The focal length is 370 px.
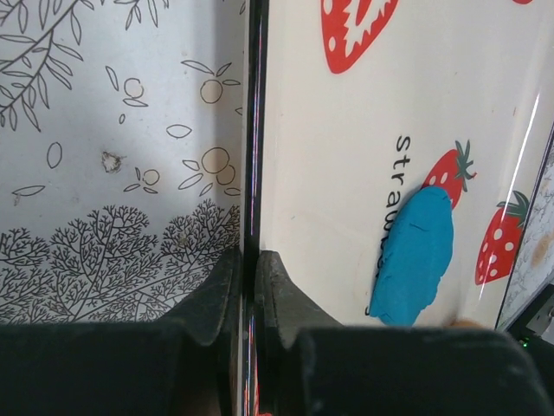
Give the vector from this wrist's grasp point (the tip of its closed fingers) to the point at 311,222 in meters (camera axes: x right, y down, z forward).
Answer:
(0.025, -0.014, 0.022)

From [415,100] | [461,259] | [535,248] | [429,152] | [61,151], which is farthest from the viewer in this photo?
[535,248]

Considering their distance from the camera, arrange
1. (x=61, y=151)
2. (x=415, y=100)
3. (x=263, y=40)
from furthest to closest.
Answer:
(x=415, y=100), (x=263, y=40), (x=61, y=151)

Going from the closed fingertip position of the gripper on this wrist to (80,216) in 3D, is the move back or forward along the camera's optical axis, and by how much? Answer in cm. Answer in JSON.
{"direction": "back", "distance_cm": 3.6}

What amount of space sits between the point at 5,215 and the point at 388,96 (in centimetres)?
15.8

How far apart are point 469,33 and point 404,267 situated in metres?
0.131

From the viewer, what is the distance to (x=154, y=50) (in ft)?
0.365

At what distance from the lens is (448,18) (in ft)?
0.606

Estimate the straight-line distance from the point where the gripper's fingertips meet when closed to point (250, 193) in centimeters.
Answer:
2.6

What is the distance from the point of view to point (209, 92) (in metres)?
0.126

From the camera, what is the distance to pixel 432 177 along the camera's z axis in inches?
8.66

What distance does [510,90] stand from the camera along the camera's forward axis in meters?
0.244

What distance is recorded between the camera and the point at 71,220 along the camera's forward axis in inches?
4.37

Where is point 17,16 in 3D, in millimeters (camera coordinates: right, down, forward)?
(-65, -48, 89)

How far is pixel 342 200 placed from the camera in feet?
0.587

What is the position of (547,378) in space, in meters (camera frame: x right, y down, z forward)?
(0.269, 0.170, 0.380)

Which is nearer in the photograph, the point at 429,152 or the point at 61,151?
the point at 61,151

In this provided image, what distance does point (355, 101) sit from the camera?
0.538ft

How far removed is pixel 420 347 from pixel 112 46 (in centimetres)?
11.0

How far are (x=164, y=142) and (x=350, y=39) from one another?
0.086 metres

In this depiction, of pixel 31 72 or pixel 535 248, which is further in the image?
pixel 535 248

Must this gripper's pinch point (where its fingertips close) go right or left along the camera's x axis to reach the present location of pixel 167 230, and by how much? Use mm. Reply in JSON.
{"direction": "left", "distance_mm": 30}

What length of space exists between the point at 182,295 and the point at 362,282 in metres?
0.108

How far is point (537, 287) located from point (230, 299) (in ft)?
1.556

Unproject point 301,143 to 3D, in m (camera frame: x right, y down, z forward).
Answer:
(0.010, -0.026, 0.153)

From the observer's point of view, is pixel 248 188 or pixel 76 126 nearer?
pixel 76 126

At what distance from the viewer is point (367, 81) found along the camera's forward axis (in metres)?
0.164
